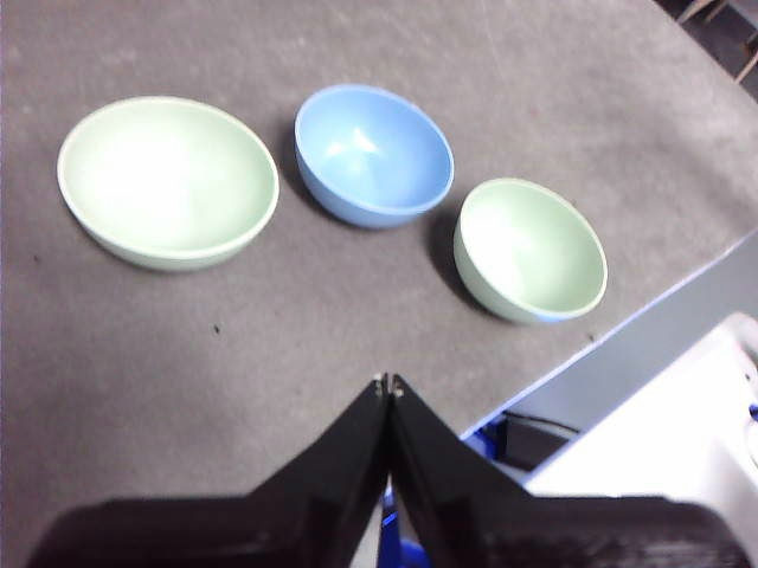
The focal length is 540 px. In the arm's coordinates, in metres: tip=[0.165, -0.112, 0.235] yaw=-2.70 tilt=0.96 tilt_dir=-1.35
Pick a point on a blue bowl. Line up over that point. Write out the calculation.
Blue bowl: at (373, 156)
Going straight down, the gripper lands at: (268, 533)
Offset right in the picture: about 0.057 m
Offset up in the picture: about 0.322 m
Picture right, in the arm's axes = (cos(yaw), sin(yaw)) = (cos(-2.70), sin(-2.70)) = (-0.904, -0.427)
Picture up, in the arm's axes = (-sin(yaw), cos(yaw)) = (0.427, -0.904)
Move = offset right * picture right + offset up * picture up = 0.057 * (-0.904, -0.427) + 0.322 * (0.427, -0.904) = (0.086, -0.315) m
Goal = tip + move = (0.165, -0.112) + (0.086, -0.315) = (0.251, -0.427) m
Distance to move = sqrt(0.086^2 + (-0.315)^2) = 0.327 m
Lined up already (within 0.02 m)? 0.327 >= 0.02, so no
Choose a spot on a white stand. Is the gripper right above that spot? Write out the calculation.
White stand: at (663, 426)
Going straight down, the gripper lands at: (268, 533)
Offset right in the picture: about 0.342 m
Offset up in the picture: about 0.106 m
Picture right, in the arm's axes = (cos(yaw), sin(yaw)) = (cos(-2.70), sin(-2.70)) = (-0.904, -0.427)
Picture up, in the arm's axes = (-sin(yaw), cos(yaw)) = (0.427, -0.904)
Move = offset right * picture right + offset up * picture up = 0.342 * (-0.904, -0.427) + 0.106 * (0.427, -0.904) = (-0.264, -0.242) m
Goal = tip + move = (0.165, -0.112) + (-0.264, -0.242) = (-0.099, -0.354) m
Distance to move = sqrt((-0.264)^2 + (-0.242)^2) = 0.358 m
Lined up (within 0.02 m)? 0.358 >= 0.02, so no
